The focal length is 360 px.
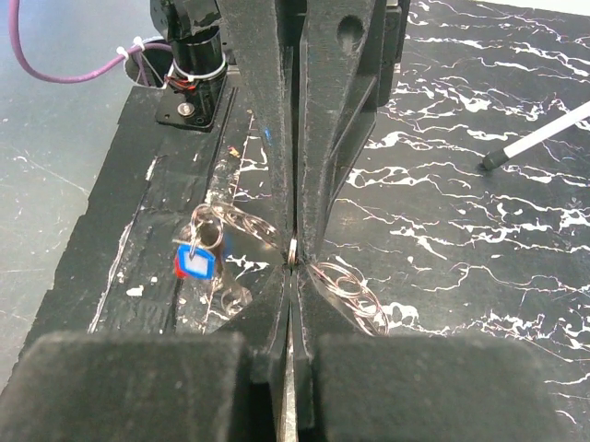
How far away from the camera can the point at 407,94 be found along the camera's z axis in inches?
19.02

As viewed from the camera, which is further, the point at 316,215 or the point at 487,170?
the point at 487,170

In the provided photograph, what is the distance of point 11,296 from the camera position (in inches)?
13.24

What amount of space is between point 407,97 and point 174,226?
1.118ft

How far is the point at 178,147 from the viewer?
42.5 cm

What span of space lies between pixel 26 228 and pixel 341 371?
1.435 feet

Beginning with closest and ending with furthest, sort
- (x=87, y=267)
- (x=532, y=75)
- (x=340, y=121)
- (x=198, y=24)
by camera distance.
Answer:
(x=340, y=121) < (x=87, y=267) < (x=198, y=24) < (x=532, y=75)

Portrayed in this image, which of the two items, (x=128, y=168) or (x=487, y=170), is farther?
(x=487, y=170)

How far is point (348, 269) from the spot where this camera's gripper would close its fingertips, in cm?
23.0

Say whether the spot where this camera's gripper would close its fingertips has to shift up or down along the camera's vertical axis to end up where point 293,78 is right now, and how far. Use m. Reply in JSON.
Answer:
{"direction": "up", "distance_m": 0.069}

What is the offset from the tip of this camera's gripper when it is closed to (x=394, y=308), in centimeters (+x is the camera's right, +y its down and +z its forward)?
(9.9, 6.2, 20.6)

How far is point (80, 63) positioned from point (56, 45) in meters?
0.052

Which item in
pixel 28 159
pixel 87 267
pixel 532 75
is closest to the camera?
pixel 87 267

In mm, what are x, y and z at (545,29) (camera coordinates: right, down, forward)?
(395, -310, 565)

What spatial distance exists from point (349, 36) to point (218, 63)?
0.387 metres

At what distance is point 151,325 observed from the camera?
0.338 meters

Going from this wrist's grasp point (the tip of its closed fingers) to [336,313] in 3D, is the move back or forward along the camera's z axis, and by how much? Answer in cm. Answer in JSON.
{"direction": "back", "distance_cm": 5.7}

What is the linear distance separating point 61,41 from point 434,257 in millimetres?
558

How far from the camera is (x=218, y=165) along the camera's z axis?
42.0 centimetres

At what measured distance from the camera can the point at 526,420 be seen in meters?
0.029

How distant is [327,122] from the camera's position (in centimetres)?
11.5

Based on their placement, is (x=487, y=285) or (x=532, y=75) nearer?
(x=487, y=285)

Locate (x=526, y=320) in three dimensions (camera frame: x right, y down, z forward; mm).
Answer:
(232, 96, 358)

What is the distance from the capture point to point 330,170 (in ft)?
0.407

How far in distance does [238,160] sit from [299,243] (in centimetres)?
31.0

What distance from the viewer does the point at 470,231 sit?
1.307ft

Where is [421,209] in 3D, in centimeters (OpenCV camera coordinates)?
(14.2, -1.7, 40.7)
